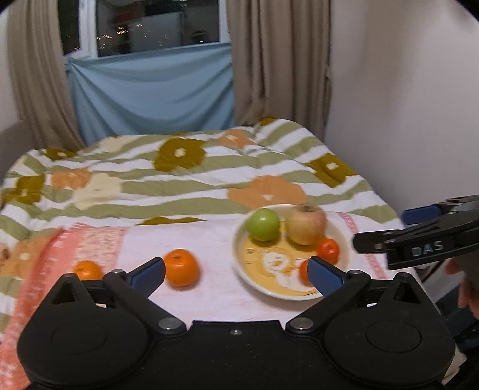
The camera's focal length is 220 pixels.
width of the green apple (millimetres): 55
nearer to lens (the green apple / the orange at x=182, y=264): orange
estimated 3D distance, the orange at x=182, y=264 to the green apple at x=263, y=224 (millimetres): 145
